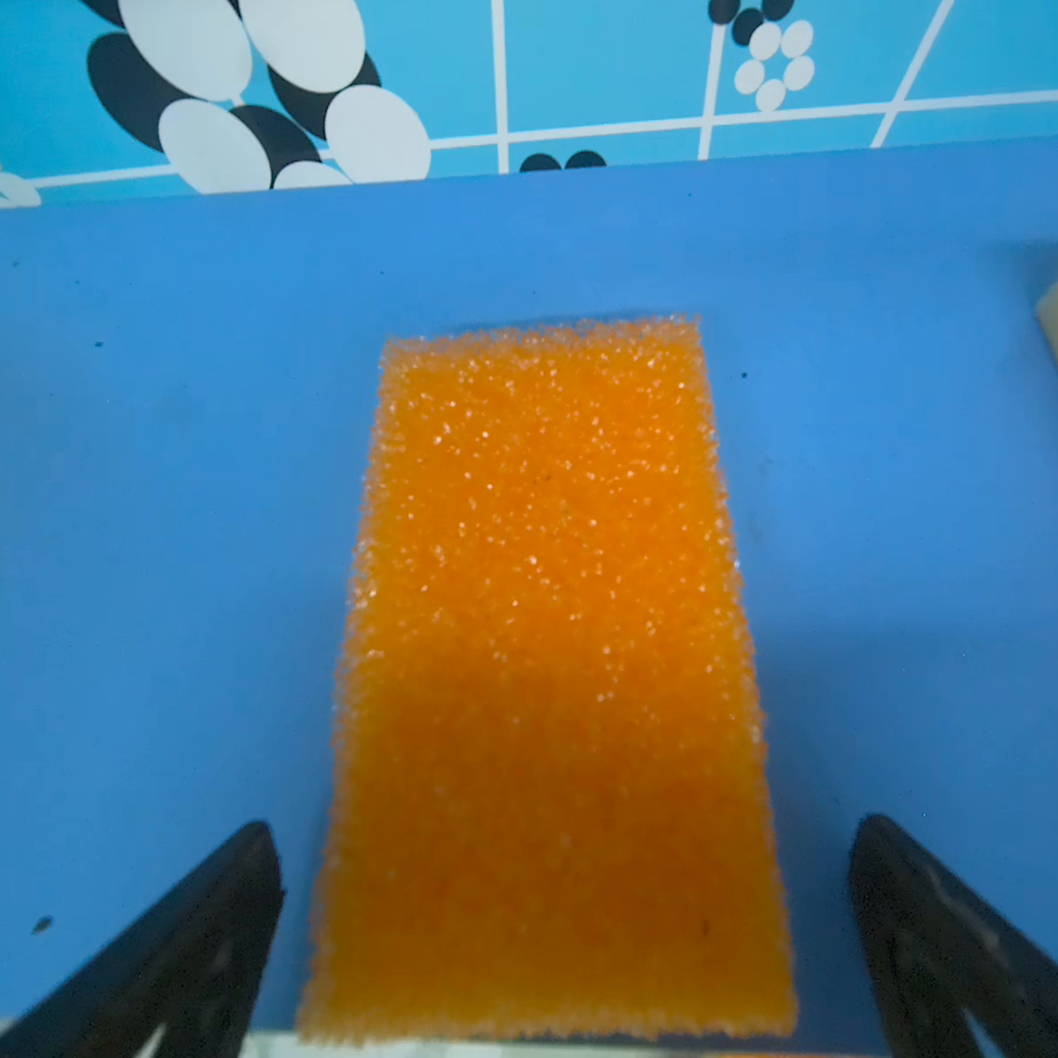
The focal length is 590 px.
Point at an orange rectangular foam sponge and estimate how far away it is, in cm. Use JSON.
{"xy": [548, 883], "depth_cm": 8.6}
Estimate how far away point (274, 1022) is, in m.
0.097
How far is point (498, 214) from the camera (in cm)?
18.3
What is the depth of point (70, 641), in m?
0.129
